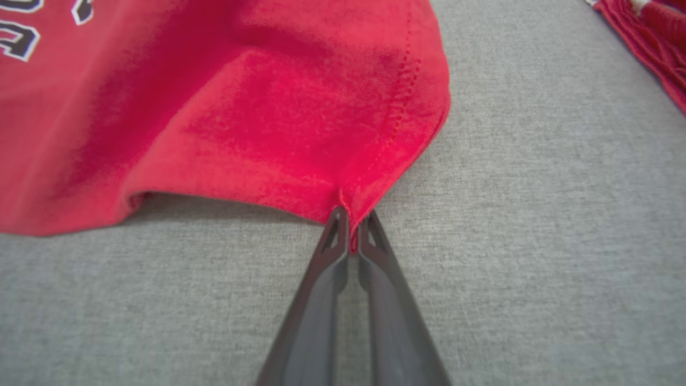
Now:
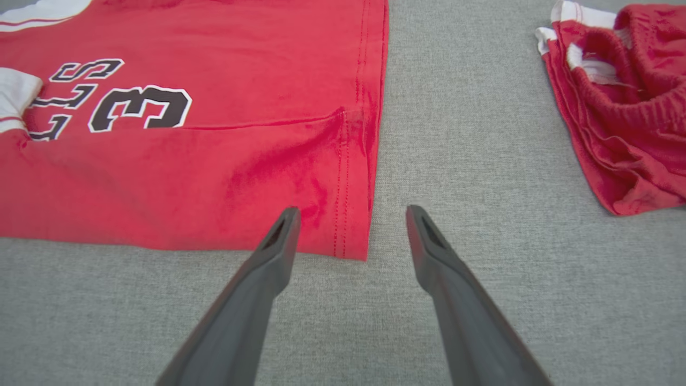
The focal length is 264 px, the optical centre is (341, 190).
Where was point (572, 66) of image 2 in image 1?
[641, 4]
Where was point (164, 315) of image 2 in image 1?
[78, 351]
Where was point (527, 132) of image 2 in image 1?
[606, 76]
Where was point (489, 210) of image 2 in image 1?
[590, 169]
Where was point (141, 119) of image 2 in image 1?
moved
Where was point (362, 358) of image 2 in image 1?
out of view
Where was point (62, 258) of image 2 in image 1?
out of view
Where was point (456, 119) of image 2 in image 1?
[514, 63]
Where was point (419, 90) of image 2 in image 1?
[458, 35]
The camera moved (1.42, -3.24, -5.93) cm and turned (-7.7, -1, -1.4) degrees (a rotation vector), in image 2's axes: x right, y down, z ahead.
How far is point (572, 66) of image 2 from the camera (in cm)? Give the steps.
In image 1: (641, 4)
Lens distortion: too large to triangulate
Depth ≈ 17.8 cm
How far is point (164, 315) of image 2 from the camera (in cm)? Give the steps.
In image 1: (78, 351)
Lens distortion: too large to triangulate
Depth ≈ 15.3 cm
